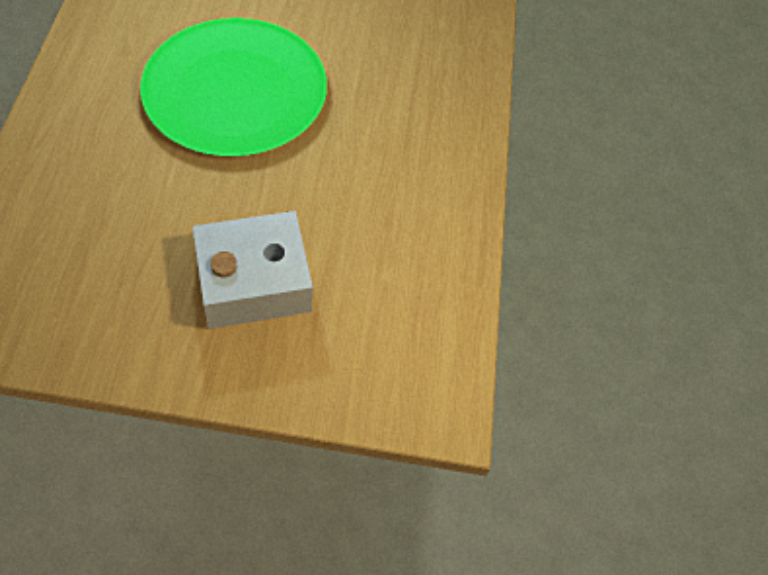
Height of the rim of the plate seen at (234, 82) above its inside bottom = 1.9 centimetres
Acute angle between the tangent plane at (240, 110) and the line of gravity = 90°
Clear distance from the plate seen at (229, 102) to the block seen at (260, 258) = 13.5 centimetres
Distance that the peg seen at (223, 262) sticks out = 1.0 centimetres
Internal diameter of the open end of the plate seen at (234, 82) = 26.7 centimetres
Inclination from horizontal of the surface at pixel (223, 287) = 1°
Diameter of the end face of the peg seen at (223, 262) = 3.2 centimetres
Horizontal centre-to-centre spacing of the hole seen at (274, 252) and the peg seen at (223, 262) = 6.4 centimetres
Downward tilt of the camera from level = 60°
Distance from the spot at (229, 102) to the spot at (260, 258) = 32.2 centimetres
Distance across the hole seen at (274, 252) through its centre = 2.7 centimetres
